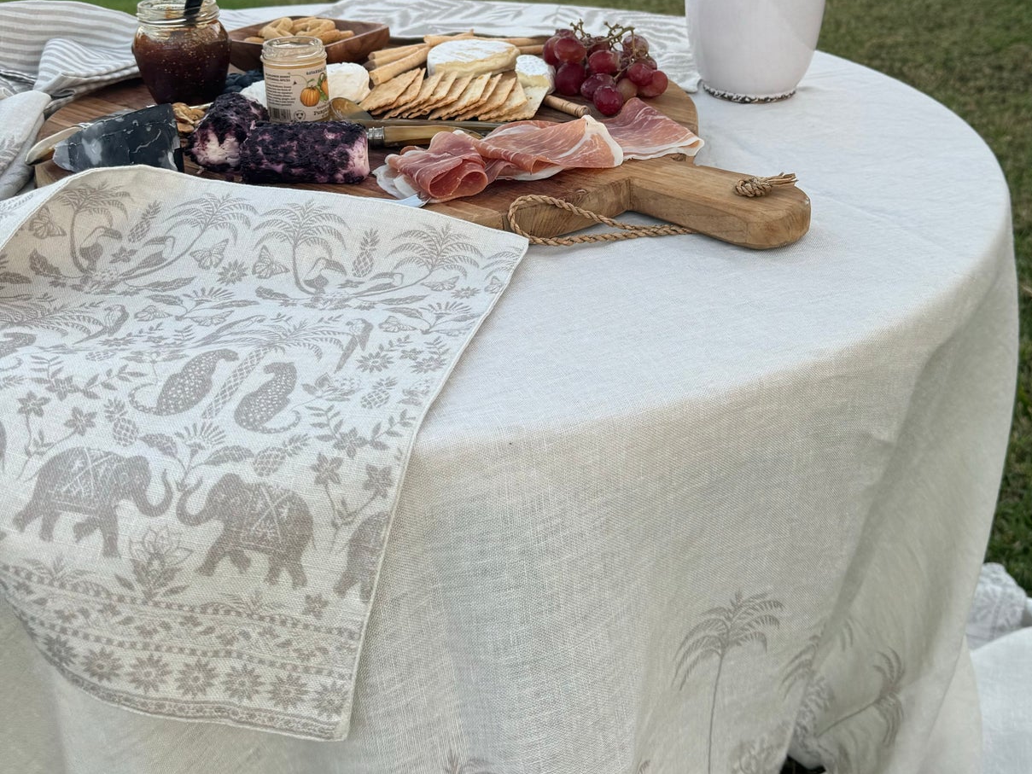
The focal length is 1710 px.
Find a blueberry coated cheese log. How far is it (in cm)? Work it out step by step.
Pixel: (305, 154)
Endpoints: (241, 156), (368, 151)
Apparent size = √((368 - 241)² + (156 - 151)²) = 127 px
True size ≈ 9.6 cm
Depth = focal length × true size / apparent size = 1710 × 9.6 / 127 = 129.3 cm
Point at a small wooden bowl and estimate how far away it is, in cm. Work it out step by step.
Pixel: (333, 50)
Endpoints: (232, 48), (388, 39)
Apparent size = √((388 - 232)² + (48 - 39)²) = 156 px
True size ≈ 14.8 cm
Depth = focal length × true size / apparent size = 1710 × 14.8 / 156 = 162.2 cm
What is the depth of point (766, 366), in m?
1.05
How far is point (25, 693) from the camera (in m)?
1.07
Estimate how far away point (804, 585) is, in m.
1.15
